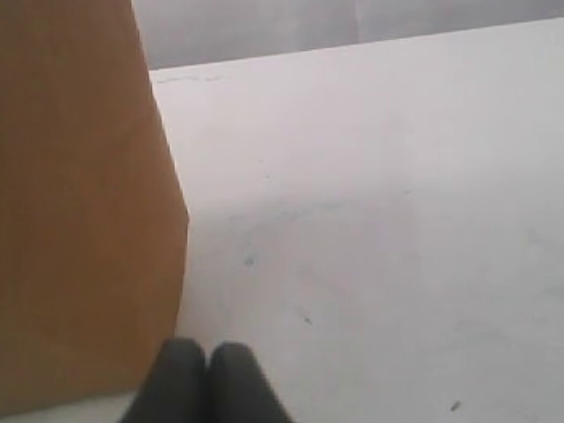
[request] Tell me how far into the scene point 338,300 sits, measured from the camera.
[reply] Close to 49 centimetres.
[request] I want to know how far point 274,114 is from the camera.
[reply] Roughly 69 centimetres from the viewpoint.
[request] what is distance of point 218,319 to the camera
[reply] Estimated at 49 centimetres.
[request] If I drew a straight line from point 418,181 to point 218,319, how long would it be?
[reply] roughly 18 centimetres
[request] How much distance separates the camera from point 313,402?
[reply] About 43 centimetres from the camera.
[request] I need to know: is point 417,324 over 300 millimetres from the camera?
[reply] yes
